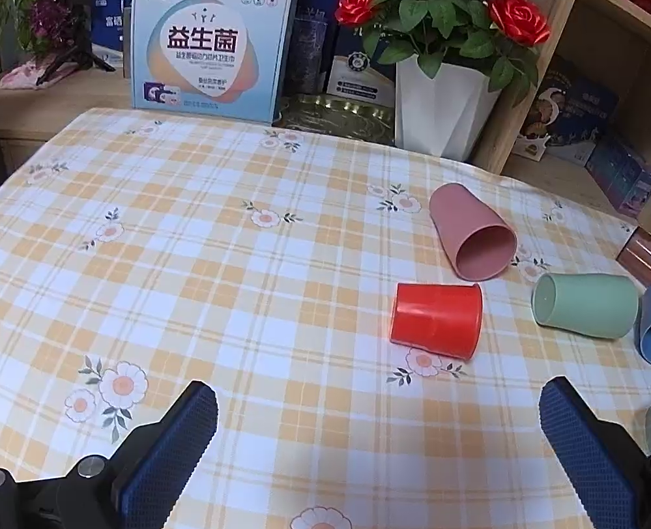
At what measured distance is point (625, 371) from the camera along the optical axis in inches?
13.19

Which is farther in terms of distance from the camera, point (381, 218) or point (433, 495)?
point (381, 218)

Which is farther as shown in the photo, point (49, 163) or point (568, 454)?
point (49, 163)

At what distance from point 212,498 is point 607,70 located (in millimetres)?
1044

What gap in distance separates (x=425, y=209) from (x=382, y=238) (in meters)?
0.092

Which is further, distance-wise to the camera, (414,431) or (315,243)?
(315,243)

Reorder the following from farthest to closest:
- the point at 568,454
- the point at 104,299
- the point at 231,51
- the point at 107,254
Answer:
the point at 231,51
the point at 107,254
the point at 104,299
the point at 568,454

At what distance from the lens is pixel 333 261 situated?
1.277ft

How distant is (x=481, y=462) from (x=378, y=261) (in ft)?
0.710

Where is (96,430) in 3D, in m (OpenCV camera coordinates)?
(-0.163, 0.113, 0.231)

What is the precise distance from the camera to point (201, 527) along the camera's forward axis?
20.1cm

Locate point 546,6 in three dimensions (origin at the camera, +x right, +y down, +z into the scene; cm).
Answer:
(28.8, -35.8, 40.2)

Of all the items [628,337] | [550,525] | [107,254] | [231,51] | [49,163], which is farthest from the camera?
[231,51]

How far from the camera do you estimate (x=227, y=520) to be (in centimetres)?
20.8

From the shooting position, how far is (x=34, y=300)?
0.292m

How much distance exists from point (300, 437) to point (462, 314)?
0.149 metres

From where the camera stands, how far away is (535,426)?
282mm

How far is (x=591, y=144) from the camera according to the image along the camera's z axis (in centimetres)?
75.8

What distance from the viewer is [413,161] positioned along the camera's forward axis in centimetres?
55.0

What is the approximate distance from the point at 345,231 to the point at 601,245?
16.07 inches

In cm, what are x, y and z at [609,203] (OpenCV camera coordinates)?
(59.8, -13.3, 69.1)

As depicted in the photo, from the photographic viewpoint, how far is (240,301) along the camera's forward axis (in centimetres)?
33.5

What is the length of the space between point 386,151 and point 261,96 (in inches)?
9.03
